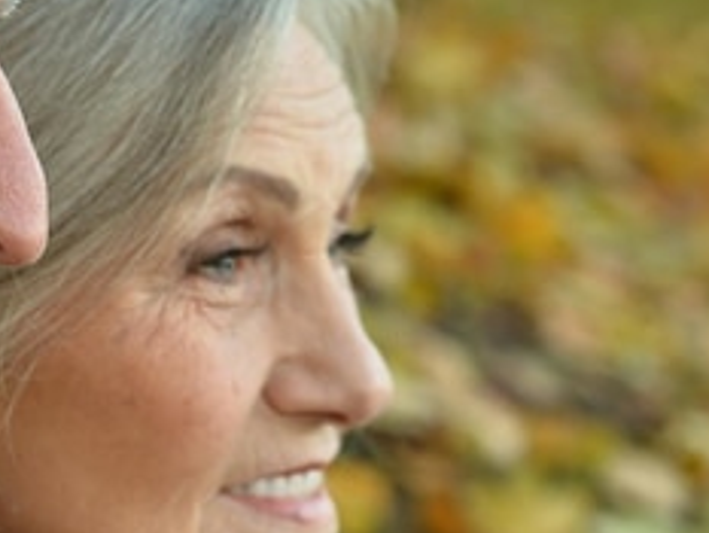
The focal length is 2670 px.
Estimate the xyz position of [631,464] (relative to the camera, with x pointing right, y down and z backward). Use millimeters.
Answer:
(650, 466, -6334)

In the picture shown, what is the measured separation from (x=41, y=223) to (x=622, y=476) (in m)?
4.14

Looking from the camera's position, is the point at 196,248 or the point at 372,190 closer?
the point at 196,248

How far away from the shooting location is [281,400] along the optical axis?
277 centimetres

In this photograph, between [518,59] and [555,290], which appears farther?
[518,59]

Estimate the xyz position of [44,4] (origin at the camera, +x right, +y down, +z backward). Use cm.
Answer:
(-32, -27, -271)

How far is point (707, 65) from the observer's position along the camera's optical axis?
1230cm

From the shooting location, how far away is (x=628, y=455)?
6421 millimetres

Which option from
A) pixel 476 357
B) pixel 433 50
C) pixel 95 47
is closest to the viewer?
pixel 95 47

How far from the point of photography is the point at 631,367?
6973 mm

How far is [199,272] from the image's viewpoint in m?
2.76

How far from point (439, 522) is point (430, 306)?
1202 mm

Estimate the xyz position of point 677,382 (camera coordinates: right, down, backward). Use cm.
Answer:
(85, 31, -715)

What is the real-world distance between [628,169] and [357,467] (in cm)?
387

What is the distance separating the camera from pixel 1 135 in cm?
221

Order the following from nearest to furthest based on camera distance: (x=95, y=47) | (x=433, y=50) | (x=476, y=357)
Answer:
1. (x=95, y=47)
2. (x=476, y=357)
3. (x=433, y=50)

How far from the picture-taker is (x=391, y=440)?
569 cm

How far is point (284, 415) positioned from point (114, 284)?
23cm

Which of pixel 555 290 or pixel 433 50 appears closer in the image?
pixel 555 290

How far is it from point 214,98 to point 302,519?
0.46m

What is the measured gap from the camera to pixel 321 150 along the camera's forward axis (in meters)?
2.83

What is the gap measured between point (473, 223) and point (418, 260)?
53cm

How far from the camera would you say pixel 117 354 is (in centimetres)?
271
